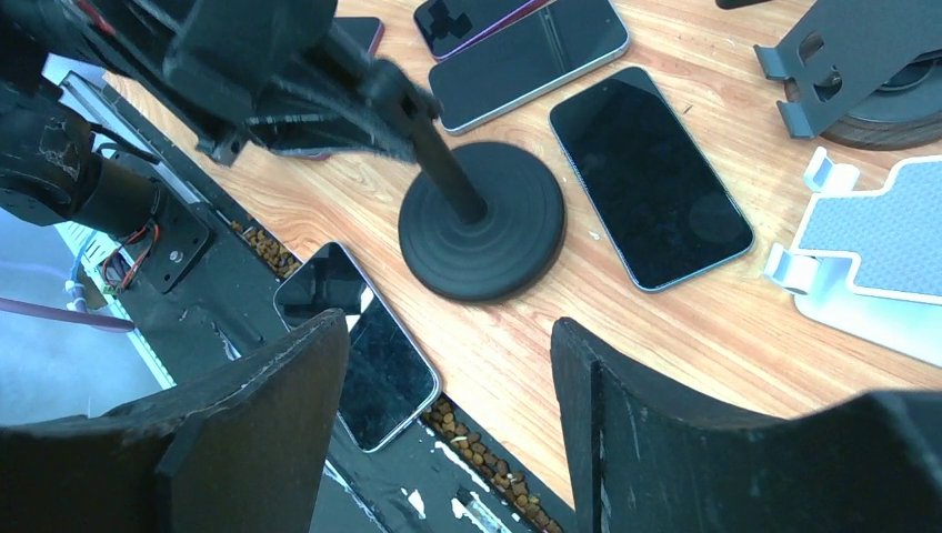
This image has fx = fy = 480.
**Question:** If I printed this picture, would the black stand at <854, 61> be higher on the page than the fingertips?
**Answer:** Yes.

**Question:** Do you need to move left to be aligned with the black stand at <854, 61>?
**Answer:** No.

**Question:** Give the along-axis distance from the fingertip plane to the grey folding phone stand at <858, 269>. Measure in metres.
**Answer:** 0.043 metres more.

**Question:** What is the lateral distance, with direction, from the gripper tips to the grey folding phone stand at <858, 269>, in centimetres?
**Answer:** Roughly 17.0 centimetres right.

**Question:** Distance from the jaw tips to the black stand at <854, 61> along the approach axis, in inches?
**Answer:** The black stand at <854, 61> is 5.9 inches ahead.

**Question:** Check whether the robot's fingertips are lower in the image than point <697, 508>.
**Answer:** No.

